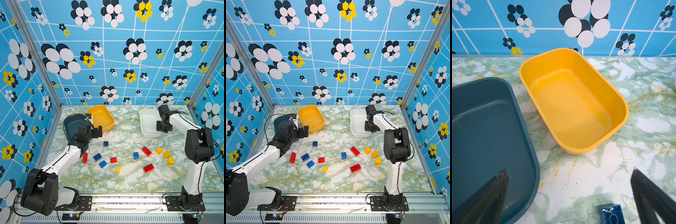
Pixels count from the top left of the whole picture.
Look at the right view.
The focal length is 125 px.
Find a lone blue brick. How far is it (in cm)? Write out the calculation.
Pixel: (611, 214)
Opposite edges: (600, 213), (622, 213)
Span in pixels = 622 − 600 = 22 px
Actual span ≈ 3.5 cm
Depth = focal length × actual span ÷ span in pixels = 125 × 3.5 ÷ 22 = 19.9 cm
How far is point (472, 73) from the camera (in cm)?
35.6
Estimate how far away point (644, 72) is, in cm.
40.6
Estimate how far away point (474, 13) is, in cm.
33.9
